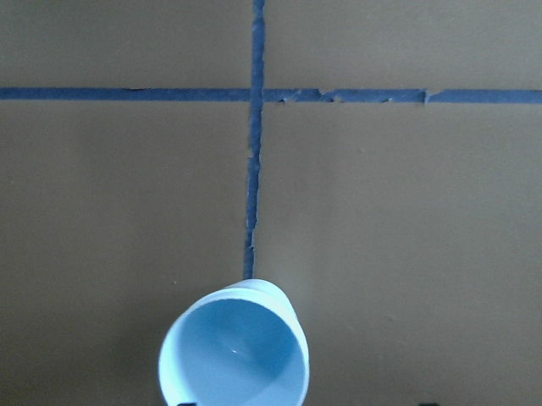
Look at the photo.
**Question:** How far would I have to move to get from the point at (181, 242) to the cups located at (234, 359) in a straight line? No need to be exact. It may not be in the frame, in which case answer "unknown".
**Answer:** 10 cm

